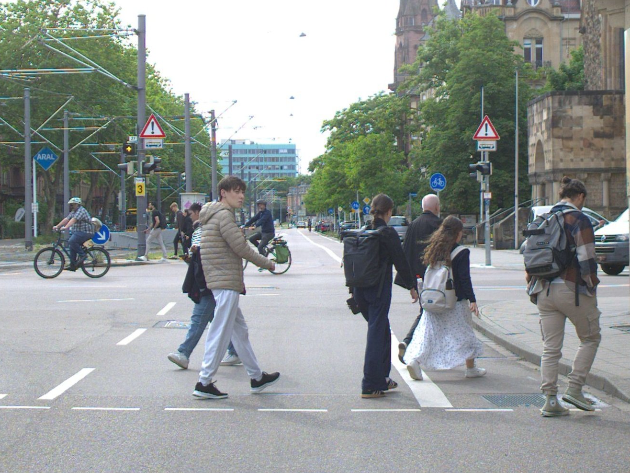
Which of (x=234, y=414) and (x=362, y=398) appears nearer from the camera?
(x=234, y=414)

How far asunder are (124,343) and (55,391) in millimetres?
5251

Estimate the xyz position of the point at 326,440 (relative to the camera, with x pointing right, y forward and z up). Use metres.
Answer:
(0.07, 10.97, -1.35)

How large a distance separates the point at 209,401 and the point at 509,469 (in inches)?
167

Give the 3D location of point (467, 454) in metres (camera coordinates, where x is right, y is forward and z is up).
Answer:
(0.95, 10.16, -1.34)

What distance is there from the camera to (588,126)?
72.2 metres

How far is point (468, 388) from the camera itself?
14.4 metres

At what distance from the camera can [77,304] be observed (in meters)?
27.1

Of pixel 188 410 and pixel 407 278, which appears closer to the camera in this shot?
pixel 188 410

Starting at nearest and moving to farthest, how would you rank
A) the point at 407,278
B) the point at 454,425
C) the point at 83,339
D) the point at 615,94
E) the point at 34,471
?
the point at 34,471 → the point at 454,425 → the point at 407,278 → the point at 83,339 → the point at 615,94

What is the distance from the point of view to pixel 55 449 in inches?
405

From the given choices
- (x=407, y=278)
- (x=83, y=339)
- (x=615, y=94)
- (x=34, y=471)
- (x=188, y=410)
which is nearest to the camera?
(x=34, y=471)

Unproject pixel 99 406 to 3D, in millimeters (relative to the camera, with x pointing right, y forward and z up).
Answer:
(-1673, 12759, -1311)

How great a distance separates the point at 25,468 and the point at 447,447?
2727 millimetres

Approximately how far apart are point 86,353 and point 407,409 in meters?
5.77

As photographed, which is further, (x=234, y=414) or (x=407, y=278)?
(x=407, y=278)

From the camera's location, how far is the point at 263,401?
43.3 feet

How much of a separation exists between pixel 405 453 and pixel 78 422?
2.68m

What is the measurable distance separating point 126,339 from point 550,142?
5850 centimetres

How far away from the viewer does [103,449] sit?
1032cm

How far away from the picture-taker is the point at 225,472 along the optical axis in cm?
938

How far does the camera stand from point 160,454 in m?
10.1

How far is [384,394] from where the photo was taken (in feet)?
43.7
